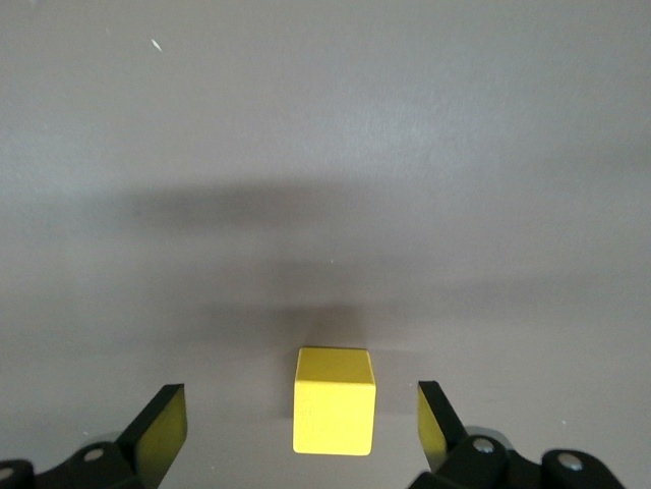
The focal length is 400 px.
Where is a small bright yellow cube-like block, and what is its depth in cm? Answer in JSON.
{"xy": [336, 382], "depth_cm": 23.0}
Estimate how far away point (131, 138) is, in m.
0.250
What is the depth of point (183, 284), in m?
0.268
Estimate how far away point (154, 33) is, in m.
0.238
